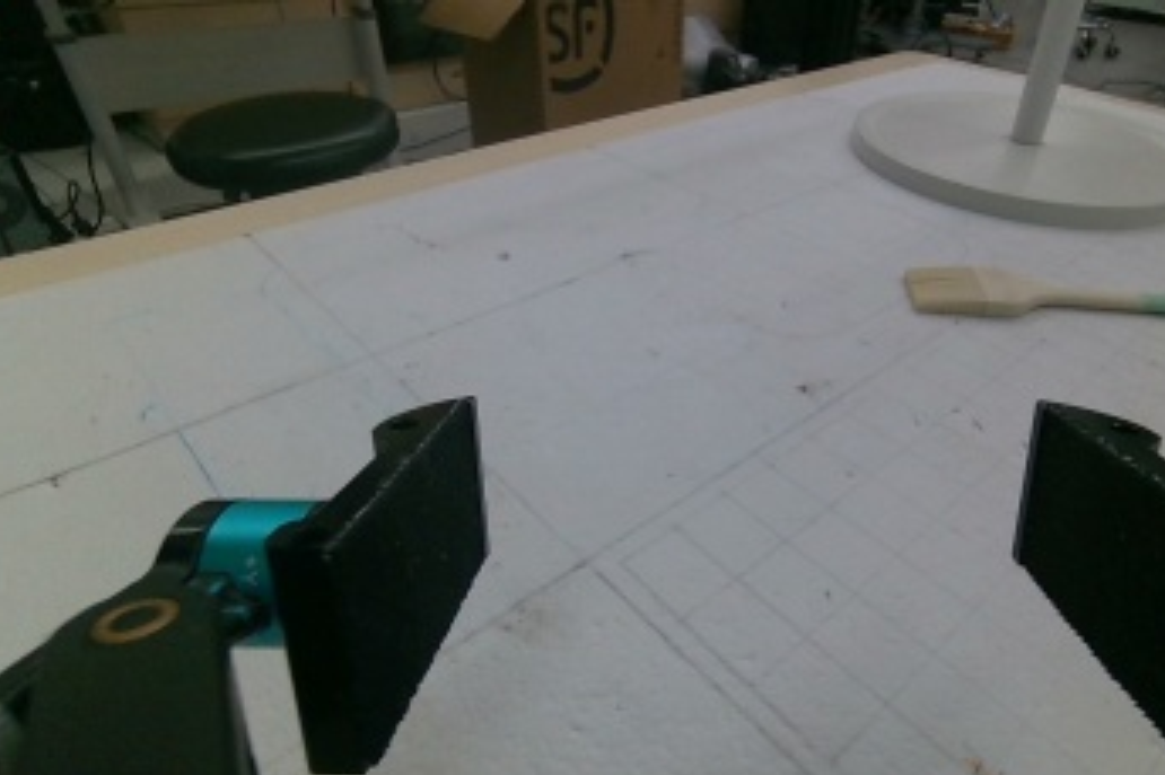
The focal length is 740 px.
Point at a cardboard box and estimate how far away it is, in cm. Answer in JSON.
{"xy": [574, 59], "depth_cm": 167.4}
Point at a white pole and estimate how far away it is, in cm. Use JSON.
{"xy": [1058, 42], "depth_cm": 41.6}
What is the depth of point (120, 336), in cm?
26.9
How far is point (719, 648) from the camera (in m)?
0.18
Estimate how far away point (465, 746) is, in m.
0.16
